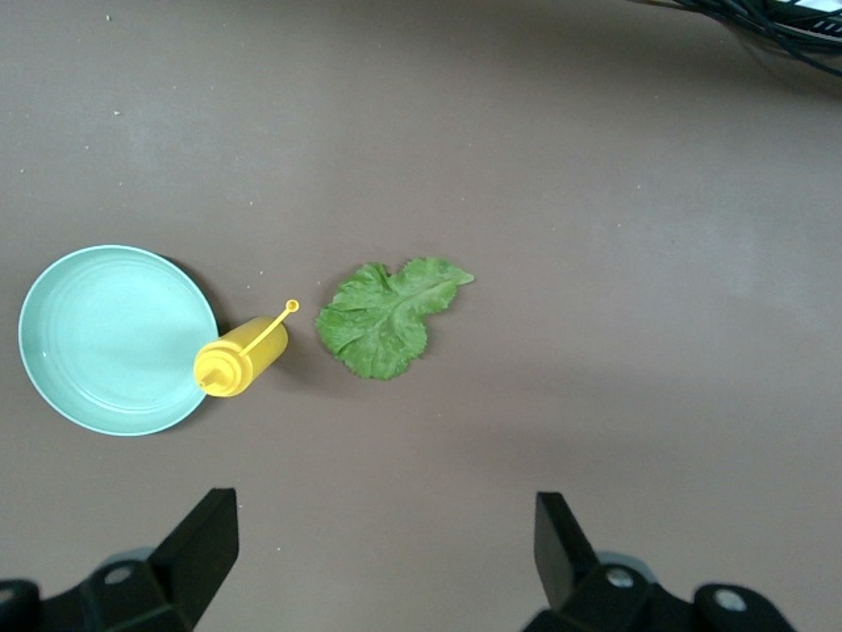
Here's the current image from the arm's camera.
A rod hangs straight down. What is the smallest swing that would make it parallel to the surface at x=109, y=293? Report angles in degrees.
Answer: 87
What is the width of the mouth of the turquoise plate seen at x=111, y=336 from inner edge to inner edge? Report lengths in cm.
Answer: 18.3
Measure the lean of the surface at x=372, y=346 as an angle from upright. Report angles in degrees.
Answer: 84
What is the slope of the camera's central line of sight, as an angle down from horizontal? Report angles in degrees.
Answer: 81
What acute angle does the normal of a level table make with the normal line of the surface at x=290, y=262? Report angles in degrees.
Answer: 0
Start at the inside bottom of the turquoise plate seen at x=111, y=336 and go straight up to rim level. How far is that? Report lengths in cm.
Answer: 1.9
